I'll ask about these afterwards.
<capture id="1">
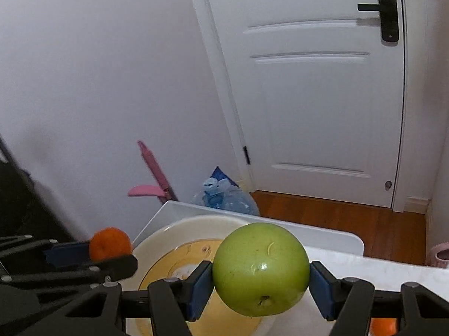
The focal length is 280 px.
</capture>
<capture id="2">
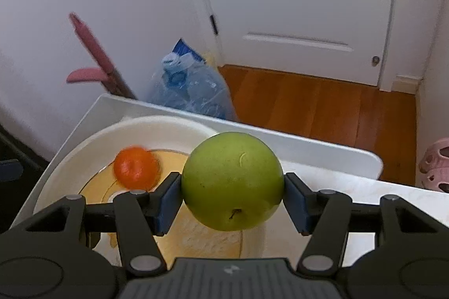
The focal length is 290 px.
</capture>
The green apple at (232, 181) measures 5 cm across.
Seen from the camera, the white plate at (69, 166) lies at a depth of 24 cm.
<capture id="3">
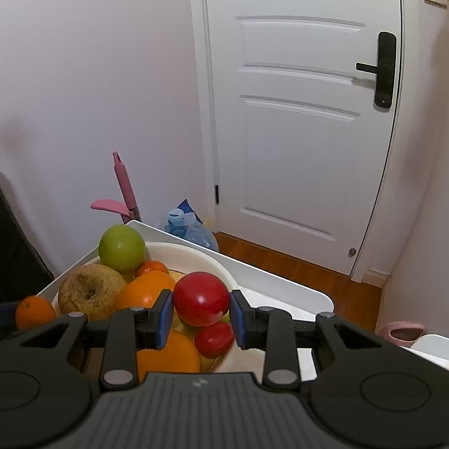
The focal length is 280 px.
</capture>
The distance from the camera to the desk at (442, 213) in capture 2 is 18 cm.
